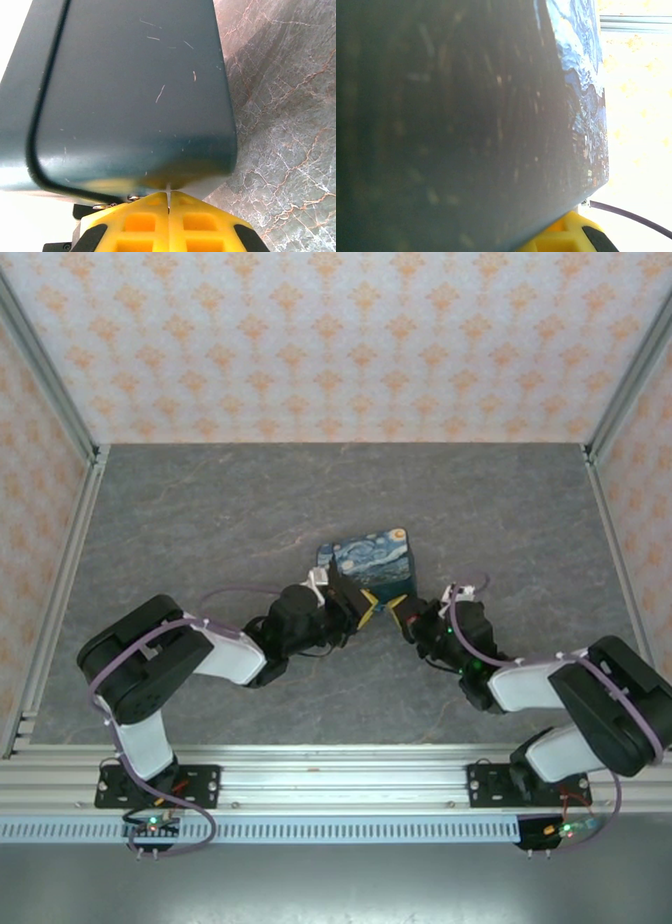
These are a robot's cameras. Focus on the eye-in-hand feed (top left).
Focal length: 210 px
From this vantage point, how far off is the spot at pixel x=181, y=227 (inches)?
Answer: Somewhere near 2.5 in.
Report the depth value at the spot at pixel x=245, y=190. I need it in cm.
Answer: Close to 16.6 cm.
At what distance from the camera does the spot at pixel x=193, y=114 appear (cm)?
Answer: That's 6.3 cm.
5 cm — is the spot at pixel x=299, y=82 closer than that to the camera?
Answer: No
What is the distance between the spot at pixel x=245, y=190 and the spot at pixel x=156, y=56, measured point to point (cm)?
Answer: Roughly 13.9 cm in a straight line.
